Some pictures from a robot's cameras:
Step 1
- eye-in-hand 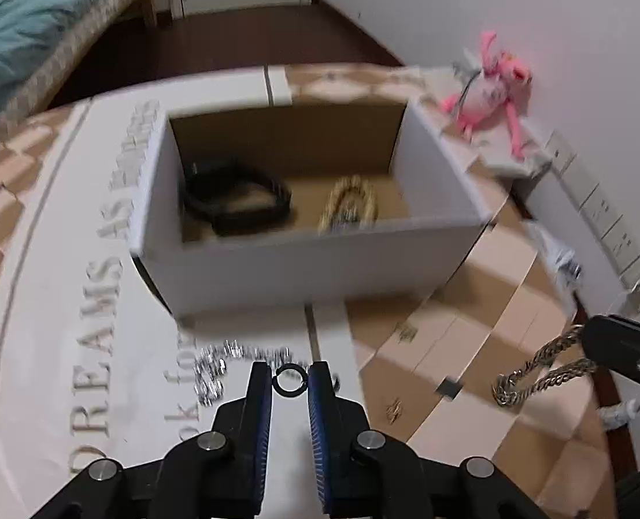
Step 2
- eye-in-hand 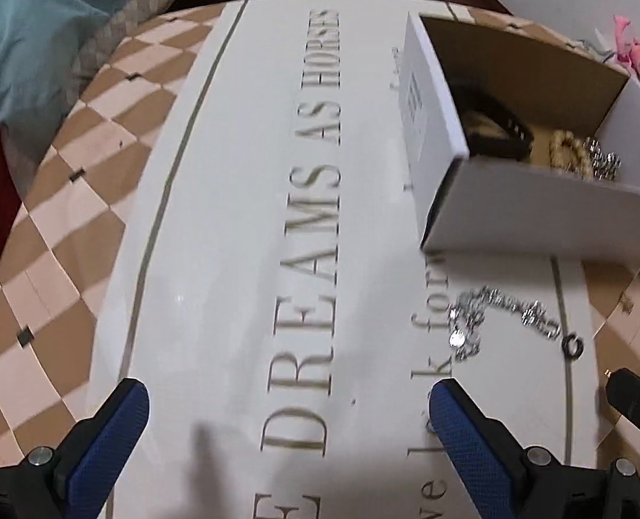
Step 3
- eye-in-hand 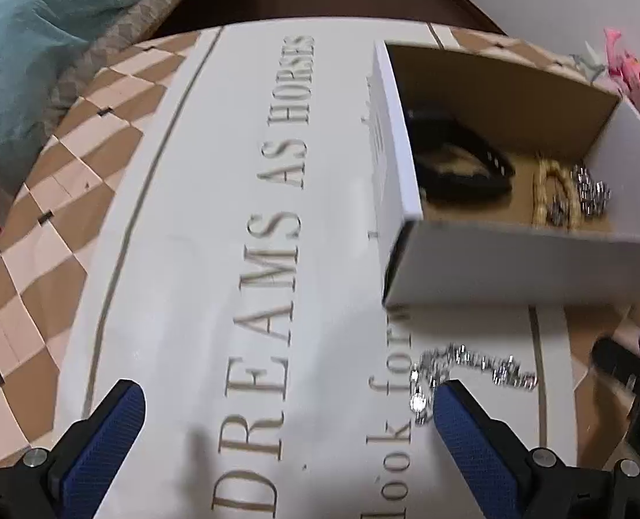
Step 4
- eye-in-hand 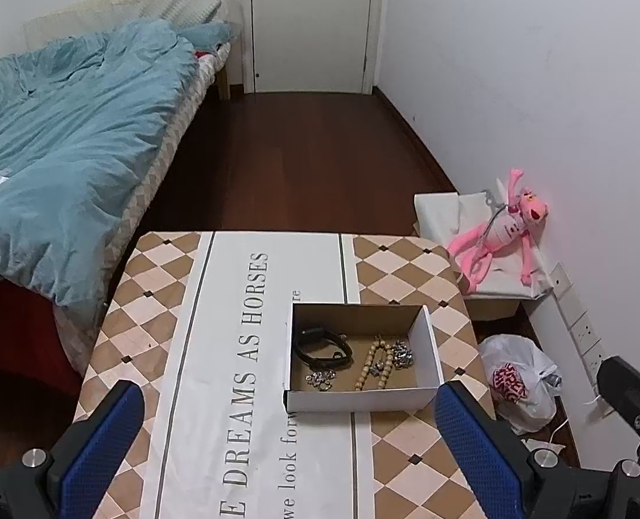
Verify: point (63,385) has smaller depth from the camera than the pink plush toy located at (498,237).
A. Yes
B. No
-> A. Yes
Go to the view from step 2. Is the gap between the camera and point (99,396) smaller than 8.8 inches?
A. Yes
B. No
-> A. Yes
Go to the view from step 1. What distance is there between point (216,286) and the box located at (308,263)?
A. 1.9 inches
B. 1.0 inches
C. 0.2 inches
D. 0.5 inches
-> A. 1.9 inches
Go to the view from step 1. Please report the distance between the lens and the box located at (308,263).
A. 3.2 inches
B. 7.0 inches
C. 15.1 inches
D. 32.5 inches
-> B. 7.0 inches
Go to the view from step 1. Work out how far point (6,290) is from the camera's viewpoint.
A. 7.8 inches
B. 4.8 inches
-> A. 7.8 inches
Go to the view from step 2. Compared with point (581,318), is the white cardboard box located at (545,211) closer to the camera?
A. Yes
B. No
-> A. Yes
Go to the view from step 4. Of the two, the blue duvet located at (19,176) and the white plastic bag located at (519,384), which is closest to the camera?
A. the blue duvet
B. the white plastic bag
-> A. the blue duvet
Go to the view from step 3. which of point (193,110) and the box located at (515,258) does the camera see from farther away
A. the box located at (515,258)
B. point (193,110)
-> B. point (193,110)
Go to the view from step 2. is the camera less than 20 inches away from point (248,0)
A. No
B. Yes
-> B. Yes
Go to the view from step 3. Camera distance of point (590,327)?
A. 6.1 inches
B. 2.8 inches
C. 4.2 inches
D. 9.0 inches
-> A. 6.1 inches
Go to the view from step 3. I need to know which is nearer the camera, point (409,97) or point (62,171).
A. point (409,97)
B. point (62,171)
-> A. point (409,97)
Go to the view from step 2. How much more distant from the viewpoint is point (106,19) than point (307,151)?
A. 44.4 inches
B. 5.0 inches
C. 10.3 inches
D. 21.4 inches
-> B. 5.0 inches
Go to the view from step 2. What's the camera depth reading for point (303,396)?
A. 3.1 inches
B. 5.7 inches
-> B. 5.7 inches
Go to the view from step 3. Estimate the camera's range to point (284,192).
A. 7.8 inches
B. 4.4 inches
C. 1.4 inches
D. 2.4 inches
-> A. 7.8 inches
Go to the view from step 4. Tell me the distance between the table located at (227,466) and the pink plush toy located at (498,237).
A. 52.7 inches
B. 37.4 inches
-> B. 37.4 inches
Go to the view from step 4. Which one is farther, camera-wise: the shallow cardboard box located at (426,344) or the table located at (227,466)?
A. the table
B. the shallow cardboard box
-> B. the shallow cardboard box
